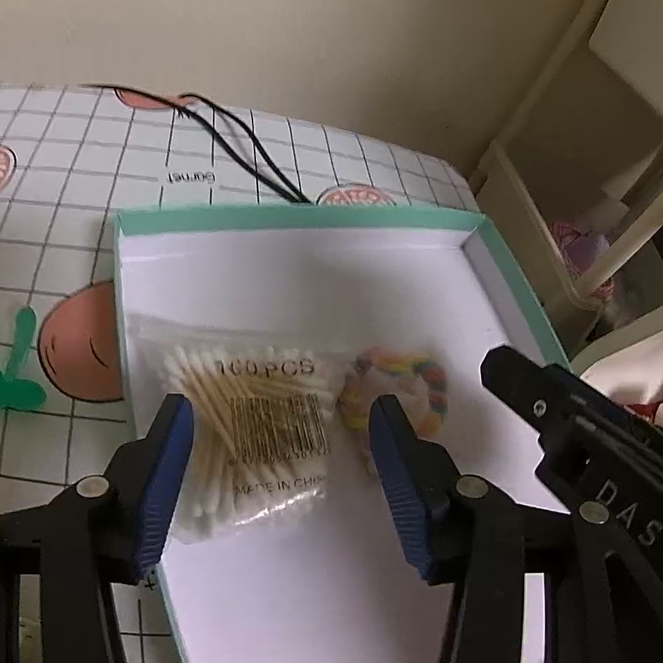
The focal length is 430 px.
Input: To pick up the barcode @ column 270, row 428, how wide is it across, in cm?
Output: Close to 3.2 cm.
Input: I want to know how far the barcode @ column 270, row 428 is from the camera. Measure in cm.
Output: Maybe 14.6 cm.
